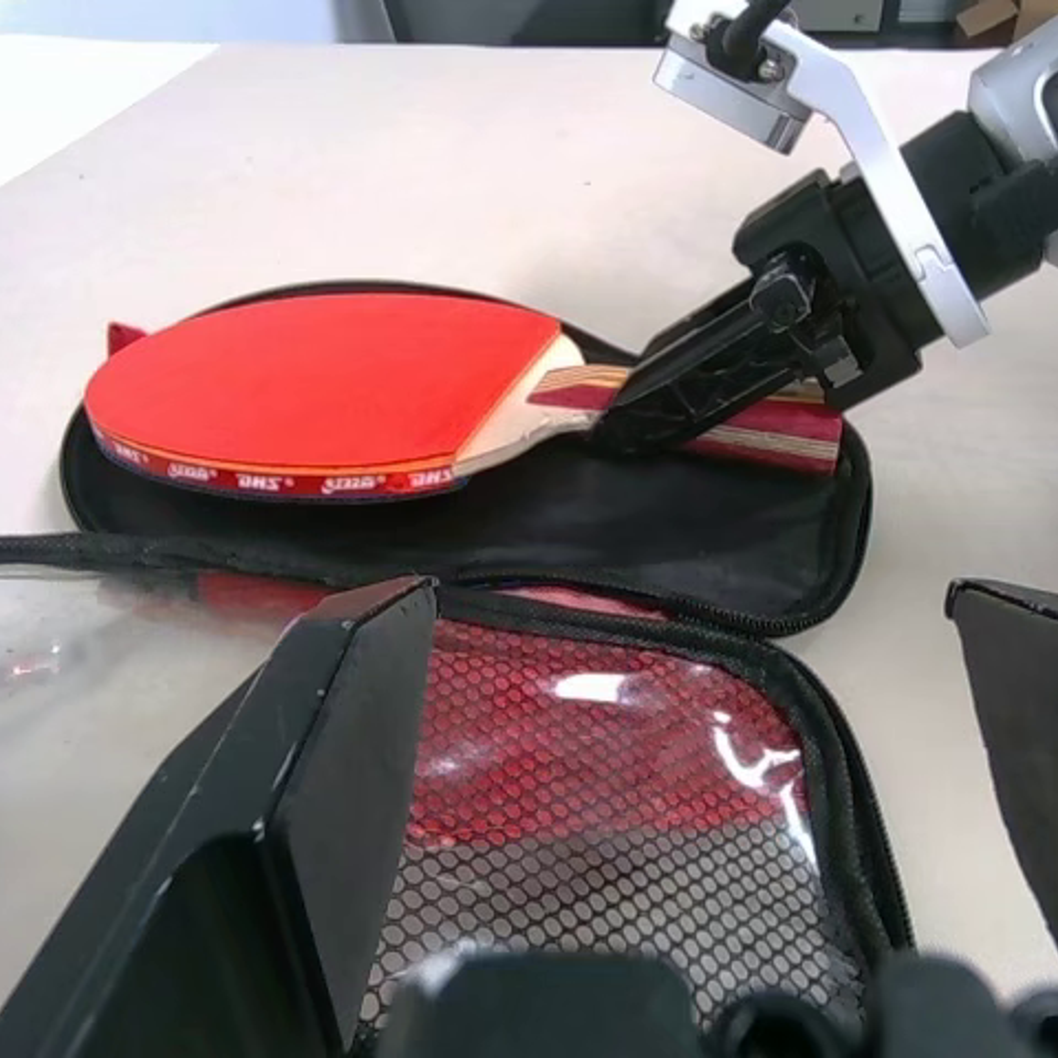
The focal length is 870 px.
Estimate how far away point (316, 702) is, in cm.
6.8
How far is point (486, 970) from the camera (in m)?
0.05
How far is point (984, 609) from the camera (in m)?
0.10
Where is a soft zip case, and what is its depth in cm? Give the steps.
Location: (726, 541)
Edge pixels: (74, 514), (868, 532)
Apparent size = √((868 - 74)² + (532 - 514)²) = 794 px
Real size ≈ 23.6 cm
Depth = focal length × real size / apparent size = 870 × 23.6 / 794 = 25.9 cm
